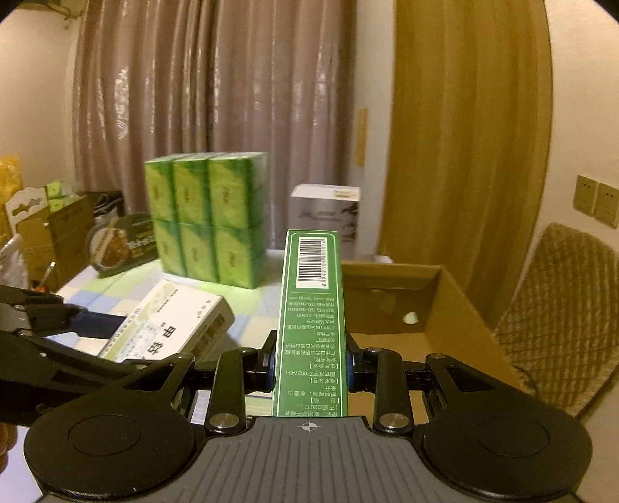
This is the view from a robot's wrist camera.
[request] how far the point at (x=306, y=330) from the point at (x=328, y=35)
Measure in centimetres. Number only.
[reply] 153.5
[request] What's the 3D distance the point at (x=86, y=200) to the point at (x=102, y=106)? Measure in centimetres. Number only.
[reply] 70.6
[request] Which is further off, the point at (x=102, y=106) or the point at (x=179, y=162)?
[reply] point at (x=102, y=106)
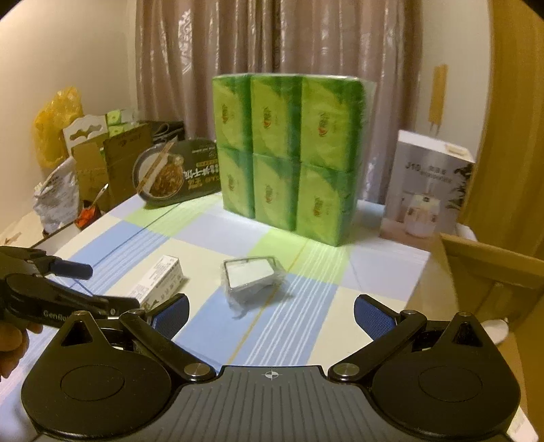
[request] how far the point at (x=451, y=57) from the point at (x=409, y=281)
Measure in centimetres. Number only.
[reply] 71.6
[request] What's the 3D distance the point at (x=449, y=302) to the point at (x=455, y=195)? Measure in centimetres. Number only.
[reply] 26.0
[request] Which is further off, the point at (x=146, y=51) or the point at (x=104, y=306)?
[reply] point at (x=146, y=51)
